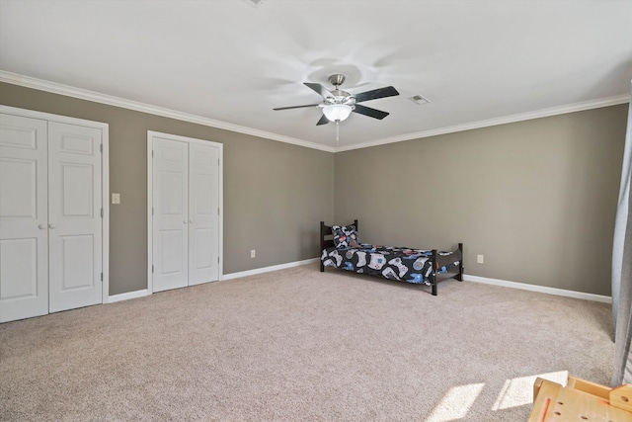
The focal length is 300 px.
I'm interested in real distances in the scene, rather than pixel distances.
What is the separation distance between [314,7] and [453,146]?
370 cm

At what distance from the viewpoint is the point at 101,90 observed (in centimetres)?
342

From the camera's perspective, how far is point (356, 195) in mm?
6215

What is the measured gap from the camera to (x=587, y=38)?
7.52ft

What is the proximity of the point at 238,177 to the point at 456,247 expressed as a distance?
372cm

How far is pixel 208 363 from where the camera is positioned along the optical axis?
226cm

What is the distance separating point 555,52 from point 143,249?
484 centimetres

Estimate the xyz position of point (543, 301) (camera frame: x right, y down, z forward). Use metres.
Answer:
(2.77, 1.11, 3.68)

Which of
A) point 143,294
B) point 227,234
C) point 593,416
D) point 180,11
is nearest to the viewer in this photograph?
point 593,416

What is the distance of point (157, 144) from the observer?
4059mm

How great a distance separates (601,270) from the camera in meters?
3.69

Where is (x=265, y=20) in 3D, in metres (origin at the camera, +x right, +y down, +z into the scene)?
(-0.36, -1.34, 2.12)

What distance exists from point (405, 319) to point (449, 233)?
7.74 feet

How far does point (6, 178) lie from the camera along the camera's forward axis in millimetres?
3035

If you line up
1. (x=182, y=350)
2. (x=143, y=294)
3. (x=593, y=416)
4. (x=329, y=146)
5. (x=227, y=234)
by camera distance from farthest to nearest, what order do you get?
(x=329, y=146), (x=227, y=234), (x=143, y=294), (x=182, y=350), (x=593, y=416)

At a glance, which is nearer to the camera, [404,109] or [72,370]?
[72,370]

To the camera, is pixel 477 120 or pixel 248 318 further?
pixel 477 120

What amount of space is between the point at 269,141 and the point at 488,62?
3595 mm

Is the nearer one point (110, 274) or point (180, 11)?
point (180, 11)

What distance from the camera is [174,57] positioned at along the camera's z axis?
265 centimetres

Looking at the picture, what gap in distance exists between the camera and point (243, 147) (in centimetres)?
503

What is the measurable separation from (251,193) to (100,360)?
323cm

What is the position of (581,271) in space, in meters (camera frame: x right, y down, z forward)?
(3.35, 0.76, 3.83)
